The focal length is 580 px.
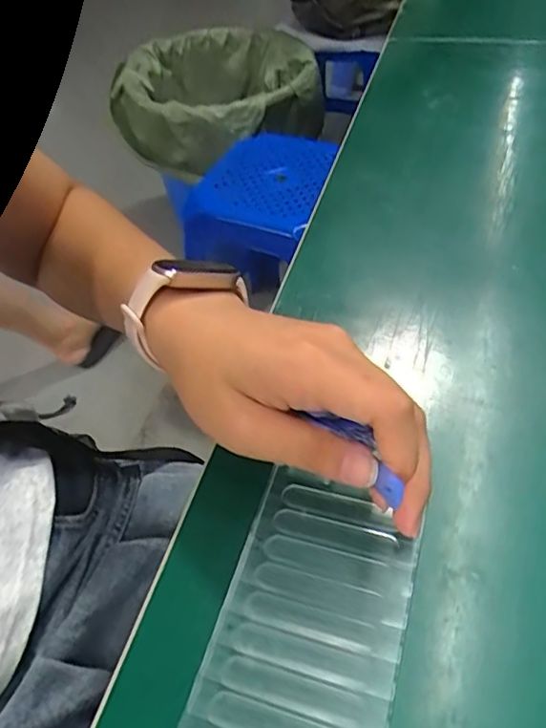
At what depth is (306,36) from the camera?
127.0 cm

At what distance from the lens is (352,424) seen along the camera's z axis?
216mm

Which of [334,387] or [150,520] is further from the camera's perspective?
[150,520]

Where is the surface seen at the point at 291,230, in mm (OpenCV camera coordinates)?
(28, -198, 866)

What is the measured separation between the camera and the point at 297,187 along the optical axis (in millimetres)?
938

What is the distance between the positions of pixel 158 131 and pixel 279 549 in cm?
107.5

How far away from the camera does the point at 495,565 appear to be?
0.773 feet

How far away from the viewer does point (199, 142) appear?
1.104 metres

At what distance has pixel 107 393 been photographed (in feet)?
4.031

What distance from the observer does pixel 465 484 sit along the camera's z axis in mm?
258

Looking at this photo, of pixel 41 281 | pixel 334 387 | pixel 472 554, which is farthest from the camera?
pixel 41 281

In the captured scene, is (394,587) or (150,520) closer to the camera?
(394,587)

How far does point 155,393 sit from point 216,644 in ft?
3.282

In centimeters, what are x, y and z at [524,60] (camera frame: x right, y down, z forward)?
(25.4, -30.6, 58.9)

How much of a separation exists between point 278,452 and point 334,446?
23 mm

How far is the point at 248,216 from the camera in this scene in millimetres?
944

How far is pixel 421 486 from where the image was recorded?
0.735 ft

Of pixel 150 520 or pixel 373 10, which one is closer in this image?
pixel 150 520

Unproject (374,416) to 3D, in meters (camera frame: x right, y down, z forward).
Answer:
(0.036, 0.018, 0.207)

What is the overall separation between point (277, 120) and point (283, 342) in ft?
3.285

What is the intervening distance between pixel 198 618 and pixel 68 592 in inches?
7.12

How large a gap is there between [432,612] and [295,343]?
0.387 feet

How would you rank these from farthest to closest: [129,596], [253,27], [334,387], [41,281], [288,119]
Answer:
[253,27] > [288,119] > [41,281] > [129,596] > [334,387]
